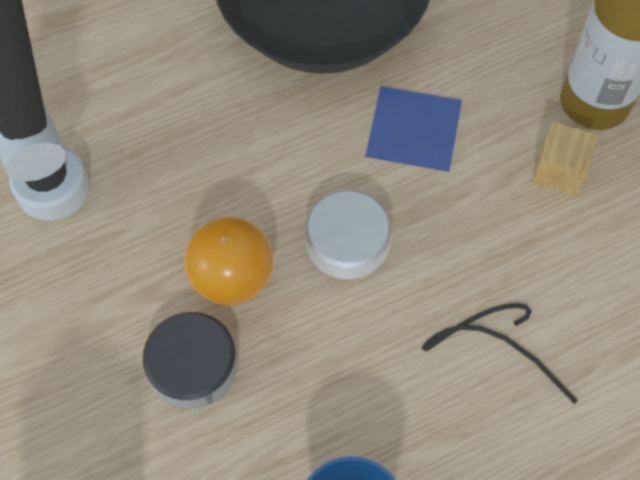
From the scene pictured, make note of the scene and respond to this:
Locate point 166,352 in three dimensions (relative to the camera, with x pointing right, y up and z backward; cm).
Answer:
(-14.0, -10.2, -88.6)

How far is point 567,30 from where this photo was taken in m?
1.084

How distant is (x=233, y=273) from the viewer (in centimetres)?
88.3

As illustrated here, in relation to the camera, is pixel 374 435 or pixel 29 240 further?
pixel 29 240

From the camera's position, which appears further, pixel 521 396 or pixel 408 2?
pixel 408 2

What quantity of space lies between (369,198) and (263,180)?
120 mm

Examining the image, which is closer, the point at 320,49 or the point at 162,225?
the point at 162,225

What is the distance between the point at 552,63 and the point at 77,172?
0.520 metres

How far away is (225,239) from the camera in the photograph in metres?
0.880

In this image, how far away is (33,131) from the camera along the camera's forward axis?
2.863 ft

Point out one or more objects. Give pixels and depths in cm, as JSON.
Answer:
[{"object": "tile", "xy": [414, 129], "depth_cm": 102.5}, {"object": "can", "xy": [348, 234], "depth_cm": 93.7}]

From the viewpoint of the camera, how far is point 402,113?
3.393ft

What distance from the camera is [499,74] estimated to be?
1.059 m

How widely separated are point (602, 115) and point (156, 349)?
508mm

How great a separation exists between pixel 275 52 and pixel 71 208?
0.281m

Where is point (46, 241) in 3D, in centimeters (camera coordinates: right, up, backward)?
(-27.4, -0.2, -97.6)

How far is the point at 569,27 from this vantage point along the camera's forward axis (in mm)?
1086

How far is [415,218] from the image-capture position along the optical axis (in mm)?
983
